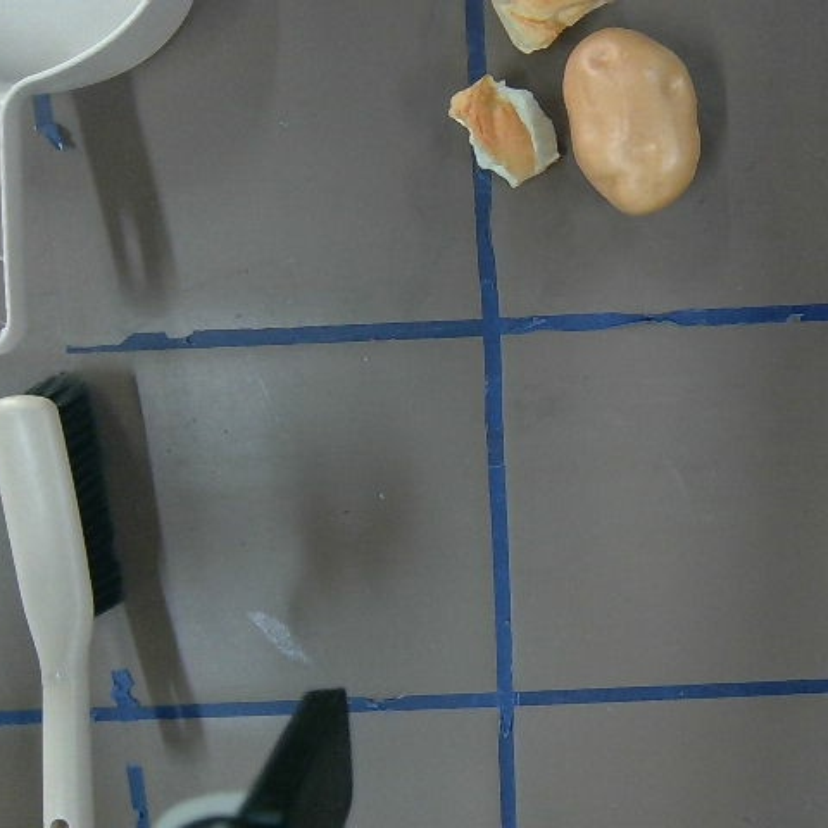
Fingertips to the brush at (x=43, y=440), what's the distance?
38.0 cm
